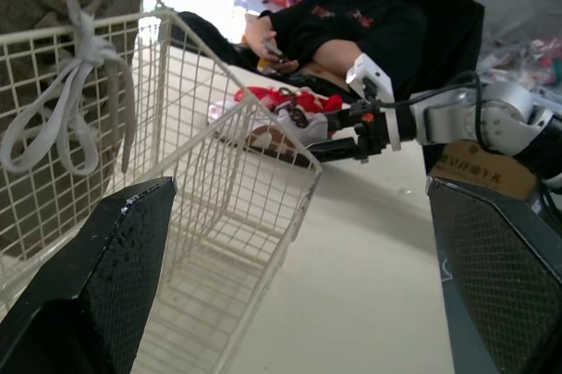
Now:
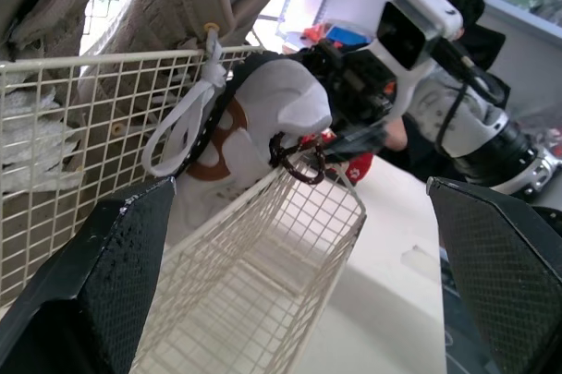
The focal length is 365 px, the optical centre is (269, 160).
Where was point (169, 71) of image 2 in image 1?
[31, 57]
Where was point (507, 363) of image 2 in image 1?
on the gripper
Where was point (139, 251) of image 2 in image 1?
on the gripper
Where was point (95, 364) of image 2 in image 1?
on the gripper
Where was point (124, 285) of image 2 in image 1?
on the gripper
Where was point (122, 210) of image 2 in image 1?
on the gripper
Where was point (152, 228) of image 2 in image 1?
on the gripper
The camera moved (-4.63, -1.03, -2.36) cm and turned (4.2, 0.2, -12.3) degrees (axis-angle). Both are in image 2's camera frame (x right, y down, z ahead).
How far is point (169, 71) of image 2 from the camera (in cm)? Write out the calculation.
In image 1: (31, 57)
Lens distortion: small
With the camera's turn undone = (31, 57) rotated by (-4.2, -0.2, 12.3) degrees = (59, 38)
Disparity in x = 59 - 169 = -110 px
Pixels from centre = 59 - 269 = -210 px
Depth = (focal length * move right - pixels from centre * move ahead) / disparity = (365 * (-4.63) - (-210) * (-2.36)) / (-110) = (-1689.95 - 495.6) / (-110) = -2185.55 / (-110) = 19.9 cm
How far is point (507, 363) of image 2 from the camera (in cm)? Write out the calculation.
In image 1: it moves with the camera, so can't triangulate
Depth by eye: about 6.7 cm
